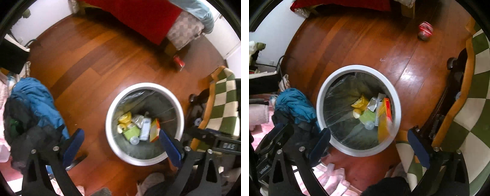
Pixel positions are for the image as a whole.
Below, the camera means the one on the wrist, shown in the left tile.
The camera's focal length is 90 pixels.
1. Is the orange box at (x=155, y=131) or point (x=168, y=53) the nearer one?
The orange box at (x=155, y=131)
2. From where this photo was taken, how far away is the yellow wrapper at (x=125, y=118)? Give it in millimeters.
~424 millimeters
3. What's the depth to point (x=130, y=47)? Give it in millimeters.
~645 millimeters
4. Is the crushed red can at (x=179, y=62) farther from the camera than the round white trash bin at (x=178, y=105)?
Yes
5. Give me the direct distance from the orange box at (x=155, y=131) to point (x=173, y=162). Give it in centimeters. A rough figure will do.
~26 centimeters
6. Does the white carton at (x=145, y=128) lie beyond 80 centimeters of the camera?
No
